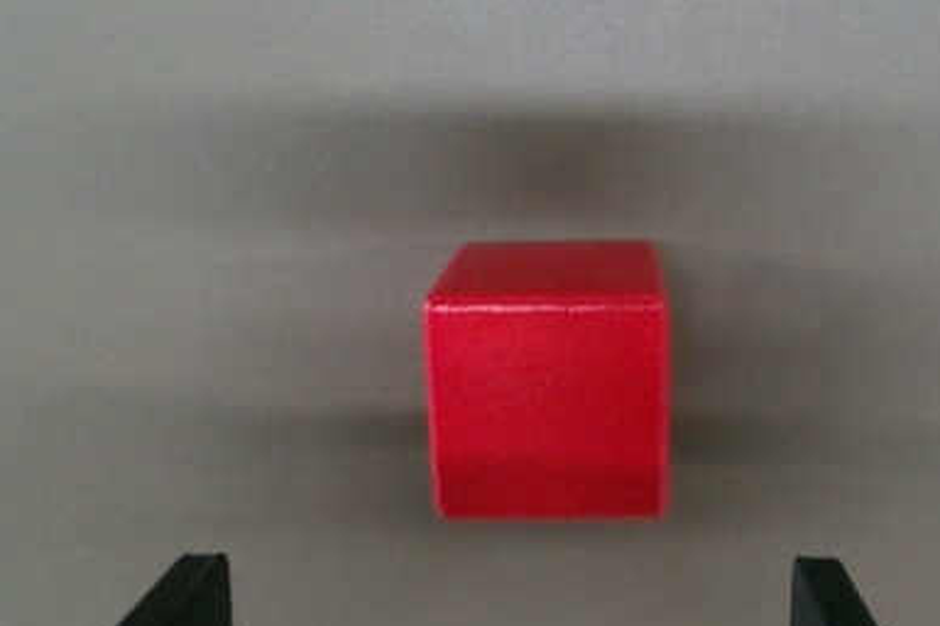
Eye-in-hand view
How wide is the red block where the fingers would close on it? 49 mm
The red block is how far from the camera? 192 mm
